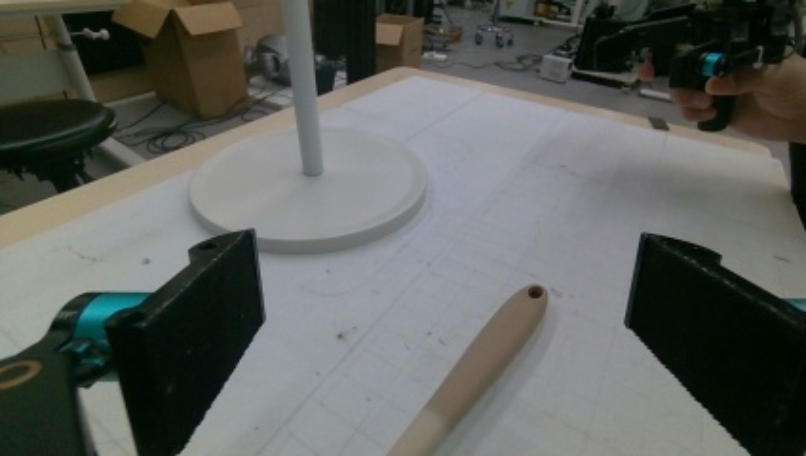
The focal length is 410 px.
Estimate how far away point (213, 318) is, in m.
0.072
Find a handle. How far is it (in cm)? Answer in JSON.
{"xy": [504, 335], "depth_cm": 23.2}
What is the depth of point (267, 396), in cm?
20.9
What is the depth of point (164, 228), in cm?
31.7
